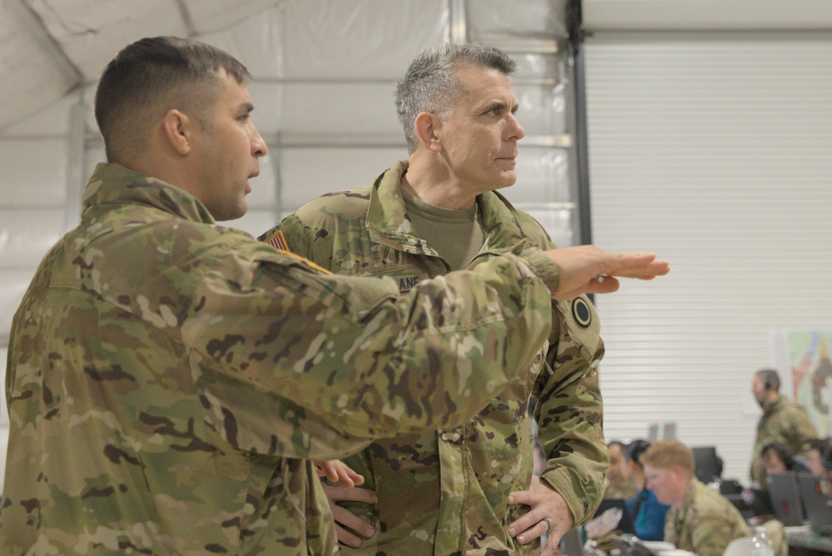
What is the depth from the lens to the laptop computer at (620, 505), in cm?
520.7
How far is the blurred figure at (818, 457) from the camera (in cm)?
668.4
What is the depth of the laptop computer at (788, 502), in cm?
620.3
